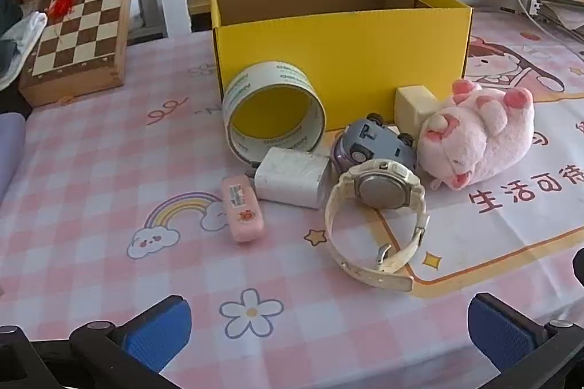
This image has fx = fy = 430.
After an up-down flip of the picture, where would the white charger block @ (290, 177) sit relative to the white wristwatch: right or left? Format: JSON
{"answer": "left"}
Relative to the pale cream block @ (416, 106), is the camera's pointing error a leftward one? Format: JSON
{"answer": "yes"}
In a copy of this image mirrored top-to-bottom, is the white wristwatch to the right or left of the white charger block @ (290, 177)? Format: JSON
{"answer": "right"}
